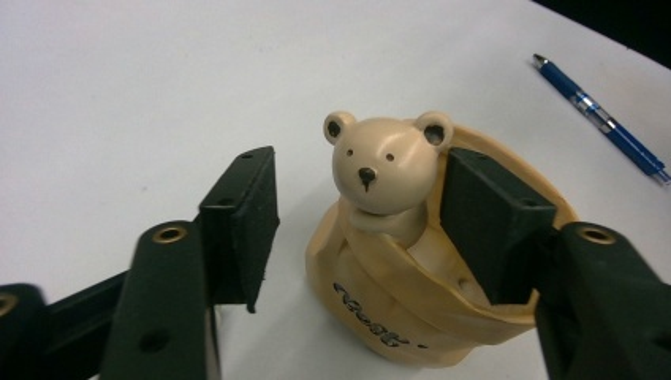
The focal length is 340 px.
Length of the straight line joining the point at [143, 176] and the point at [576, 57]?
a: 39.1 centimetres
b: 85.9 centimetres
a
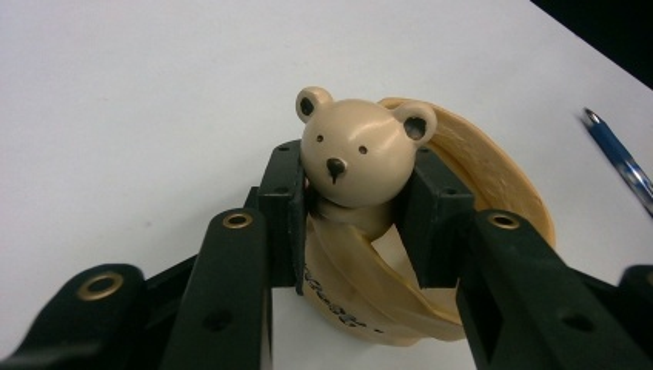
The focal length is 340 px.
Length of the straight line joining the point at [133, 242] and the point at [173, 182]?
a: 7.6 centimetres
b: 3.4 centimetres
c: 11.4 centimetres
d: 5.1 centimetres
b
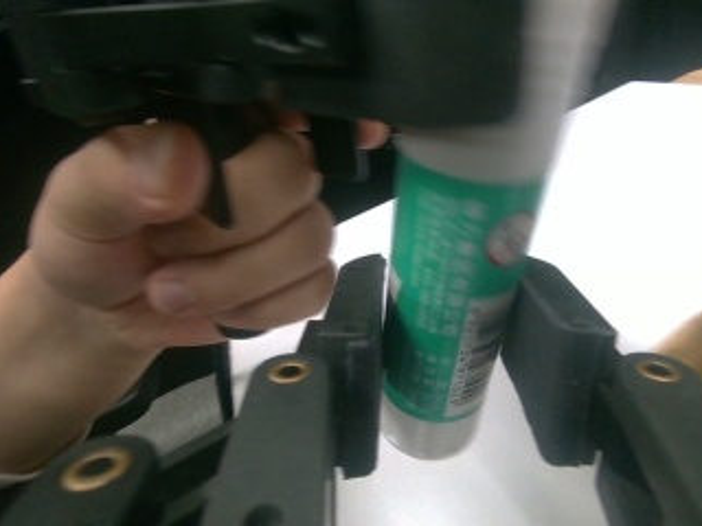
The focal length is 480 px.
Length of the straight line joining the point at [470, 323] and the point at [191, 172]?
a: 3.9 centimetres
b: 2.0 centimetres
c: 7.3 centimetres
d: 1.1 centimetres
c
